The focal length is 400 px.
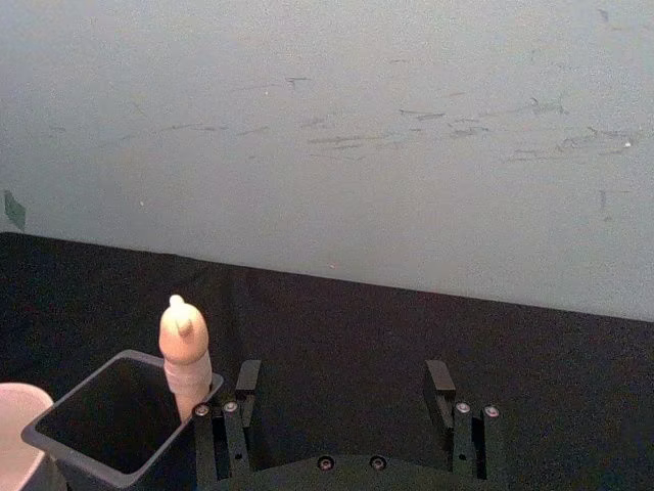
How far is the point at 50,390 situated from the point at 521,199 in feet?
1.475

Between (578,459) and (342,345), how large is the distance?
0.187 meters

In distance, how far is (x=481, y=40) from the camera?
0.313m

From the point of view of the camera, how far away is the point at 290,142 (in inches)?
16.75

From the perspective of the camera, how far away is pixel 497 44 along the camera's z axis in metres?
0.309

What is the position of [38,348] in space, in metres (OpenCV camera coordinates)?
(-0.296, 0.106, 0.412)

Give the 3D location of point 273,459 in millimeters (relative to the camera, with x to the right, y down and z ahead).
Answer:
(-35, 146, 272)

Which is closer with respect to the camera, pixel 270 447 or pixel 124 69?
pixel 270 447

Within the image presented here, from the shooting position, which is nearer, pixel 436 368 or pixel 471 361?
pixel 436 368

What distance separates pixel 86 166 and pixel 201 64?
27.5 centimetres

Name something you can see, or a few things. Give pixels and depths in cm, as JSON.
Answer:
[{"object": "spoon", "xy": [185, 353], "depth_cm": 15.5}]

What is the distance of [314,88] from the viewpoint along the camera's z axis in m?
0.388

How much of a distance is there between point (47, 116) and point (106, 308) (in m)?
0.309

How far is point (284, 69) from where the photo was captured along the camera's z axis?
1.284 feet

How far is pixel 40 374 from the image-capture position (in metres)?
0.373

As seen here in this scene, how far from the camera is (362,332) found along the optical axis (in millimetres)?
373

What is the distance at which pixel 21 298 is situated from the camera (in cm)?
51.7
